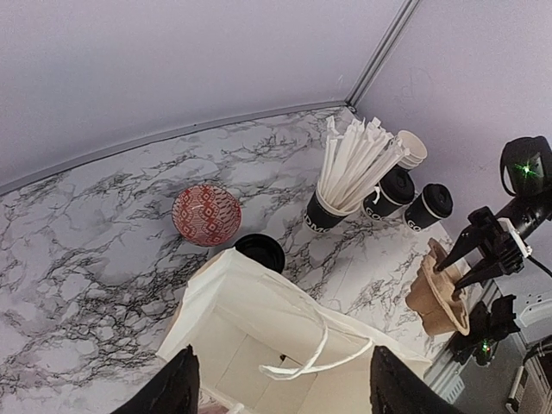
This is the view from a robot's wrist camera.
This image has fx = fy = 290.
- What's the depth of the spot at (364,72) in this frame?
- 83.3 cm.
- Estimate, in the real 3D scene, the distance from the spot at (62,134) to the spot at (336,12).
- 65.9 cm.
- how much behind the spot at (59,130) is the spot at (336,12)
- 12.5 cm.
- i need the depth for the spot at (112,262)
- 43.3 cm.
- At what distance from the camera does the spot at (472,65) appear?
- 57.2 cm.
